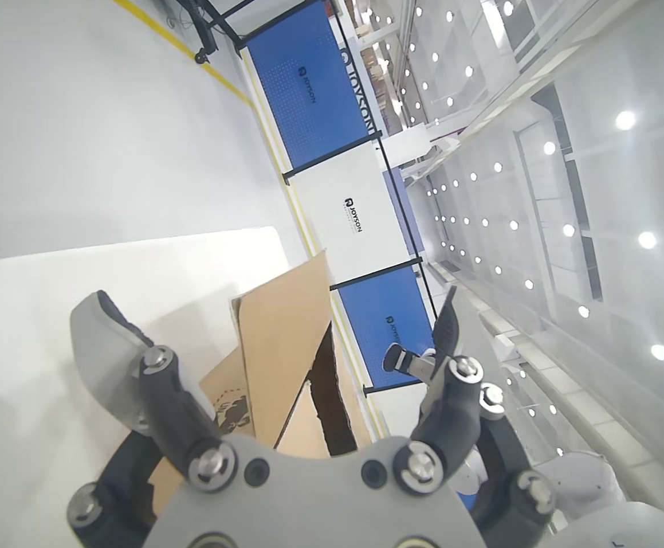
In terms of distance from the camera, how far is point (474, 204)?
21.957 ft

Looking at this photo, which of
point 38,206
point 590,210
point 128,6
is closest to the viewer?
point 38,206

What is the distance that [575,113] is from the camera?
3.64m

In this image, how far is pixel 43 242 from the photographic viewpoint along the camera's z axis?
0.71 metres

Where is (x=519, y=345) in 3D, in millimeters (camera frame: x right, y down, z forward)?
(4019, 1527, 5921)

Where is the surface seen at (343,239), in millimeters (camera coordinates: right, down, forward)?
(127, -390, 3126)

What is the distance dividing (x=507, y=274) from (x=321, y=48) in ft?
19.69

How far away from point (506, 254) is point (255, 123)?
589.9 centimetres

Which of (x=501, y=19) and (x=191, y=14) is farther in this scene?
(x=501, y=19)

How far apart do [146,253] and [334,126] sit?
296.5 centimetres

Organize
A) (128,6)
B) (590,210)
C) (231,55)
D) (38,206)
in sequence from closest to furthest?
(38,206) → (128,6) → (231,55) → (590,210)

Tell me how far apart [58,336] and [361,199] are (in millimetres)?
2952

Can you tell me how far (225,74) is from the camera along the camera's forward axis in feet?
7.81

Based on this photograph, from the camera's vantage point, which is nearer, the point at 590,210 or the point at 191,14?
the point at 191,14

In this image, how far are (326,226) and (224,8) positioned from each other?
218.9 cm

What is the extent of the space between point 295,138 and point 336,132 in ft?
1.49

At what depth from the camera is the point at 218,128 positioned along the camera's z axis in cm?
197.5

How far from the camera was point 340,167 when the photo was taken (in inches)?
116.32

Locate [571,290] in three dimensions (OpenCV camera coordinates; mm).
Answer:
(4180, 292, 4797)

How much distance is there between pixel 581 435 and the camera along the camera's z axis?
437.5cm

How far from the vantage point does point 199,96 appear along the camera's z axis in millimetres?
1836

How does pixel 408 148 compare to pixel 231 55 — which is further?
pixel 408 148

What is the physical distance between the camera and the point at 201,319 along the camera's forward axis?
1.278 feet
